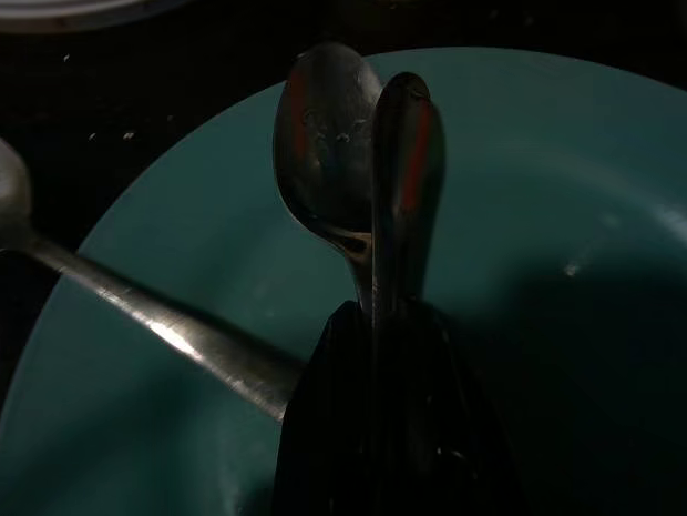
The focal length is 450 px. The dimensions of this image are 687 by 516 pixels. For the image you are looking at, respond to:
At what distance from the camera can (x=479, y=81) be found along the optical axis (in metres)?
0.125

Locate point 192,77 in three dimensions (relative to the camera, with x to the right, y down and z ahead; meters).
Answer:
(-0.059, -0.071, 0.176)

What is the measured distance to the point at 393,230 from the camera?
0.102 m

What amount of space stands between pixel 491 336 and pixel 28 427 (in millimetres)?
112

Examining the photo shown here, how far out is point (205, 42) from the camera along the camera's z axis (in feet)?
0.595

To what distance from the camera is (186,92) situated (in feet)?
0.567

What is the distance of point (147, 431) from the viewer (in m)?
0.110

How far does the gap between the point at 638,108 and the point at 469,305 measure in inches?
2.64

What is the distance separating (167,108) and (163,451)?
122 mm

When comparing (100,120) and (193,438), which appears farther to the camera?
(100,120)

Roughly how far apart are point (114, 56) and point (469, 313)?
172 millimetres

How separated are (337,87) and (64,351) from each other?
9.6 centimetres

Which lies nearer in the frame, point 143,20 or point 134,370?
point 134,370

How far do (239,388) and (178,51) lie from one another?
0.461ft

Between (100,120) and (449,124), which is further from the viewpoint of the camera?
(100,120)

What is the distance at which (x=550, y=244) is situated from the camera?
0.118 meters

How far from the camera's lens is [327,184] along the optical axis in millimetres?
112

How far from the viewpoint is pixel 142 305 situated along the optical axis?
0.117 meters

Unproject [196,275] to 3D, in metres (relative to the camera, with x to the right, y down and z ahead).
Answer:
(-0.039, 0.005, 0.120)

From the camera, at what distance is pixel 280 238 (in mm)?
123

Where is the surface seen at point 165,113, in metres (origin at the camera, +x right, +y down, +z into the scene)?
(-0.067, -0.054, 0.169)
